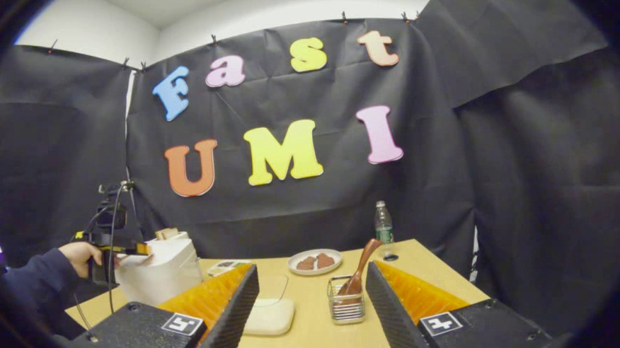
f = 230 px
**Work out how far the surface at (298, 232) is from the spoon at (359, 266). In meters, please.**
0.572

**How far is the surface at (203, 177) from me, looking through this camera? In meters, please.**
1.035

**Is the surface at (282, 312) more in the foreground than the surface at (278, 223)? Answer yes or no.**
yes

**Okay, the spoon at (359, 266) versus the surface at (348, 92): which one's closer to the camera?**
spoon at (359, 266)

**Determine whether the surface at (207, 156) is positioned at a distance of less than 2 m from the camera. Answer yes or no.**
yes

**Distance from the surface at (194, 266) to the surface at (203, 177)? In meters, please.**
0.568

**In terms of distance to the camera, which is greater: the surface at (298, 232) or the surface at (194, 266)?**
surface at (298, 232)

**Give an estimate of the distance between the surface at (207, 156) and the surface at (348, 92). In meters, please.**
0.780

